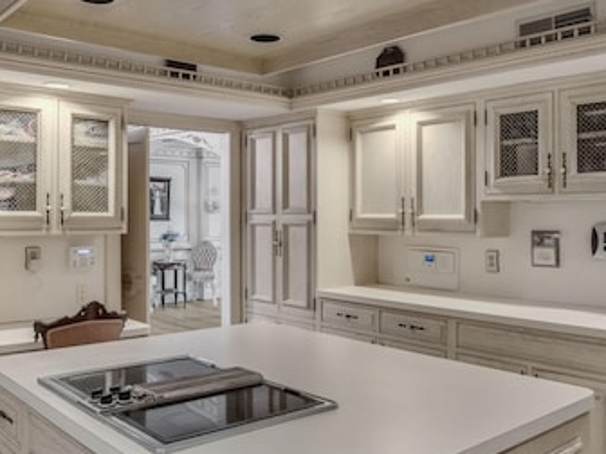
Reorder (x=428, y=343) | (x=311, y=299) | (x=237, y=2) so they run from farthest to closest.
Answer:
(x=311, y=299)
(x=428, y=343)
(x=237, y=2)

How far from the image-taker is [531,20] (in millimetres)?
3294

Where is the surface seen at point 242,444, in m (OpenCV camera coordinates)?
(-0.14, 0.49, 1.46)

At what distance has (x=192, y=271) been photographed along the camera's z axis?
10.2 m

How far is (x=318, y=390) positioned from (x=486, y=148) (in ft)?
7.28

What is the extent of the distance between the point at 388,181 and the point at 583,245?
4.17ft

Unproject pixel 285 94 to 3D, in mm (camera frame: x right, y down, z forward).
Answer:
(-119, -927, 4413)

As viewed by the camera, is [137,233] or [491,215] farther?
[137,233]

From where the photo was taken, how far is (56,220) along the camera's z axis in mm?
3655

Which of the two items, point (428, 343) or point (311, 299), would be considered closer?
point (428, 343)

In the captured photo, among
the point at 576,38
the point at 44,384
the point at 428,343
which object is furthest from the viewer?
the point at 428,343

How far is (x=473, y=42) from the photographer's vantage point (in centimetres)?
358

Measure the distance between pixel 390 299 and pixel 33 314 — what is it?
7.08 feet

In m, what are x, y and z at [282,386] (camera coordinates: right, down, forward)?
(-0.06, 0.47, 1.92)

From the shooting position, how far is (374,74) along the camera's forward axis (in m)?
3.81

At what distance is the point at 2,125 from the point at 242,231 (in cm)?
206

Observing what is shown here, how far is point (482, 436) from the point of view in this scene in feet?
4.96

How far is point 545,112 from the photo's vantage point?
335cm

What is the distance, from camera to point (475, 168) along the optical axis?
3.73m

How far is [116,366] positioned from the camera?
2.18 m

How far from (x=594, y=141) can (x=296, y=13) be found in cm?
214

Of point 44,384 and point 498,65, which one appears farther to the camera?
point 498,65

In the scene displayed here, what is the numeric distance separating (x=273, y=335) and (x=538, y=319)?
135cm
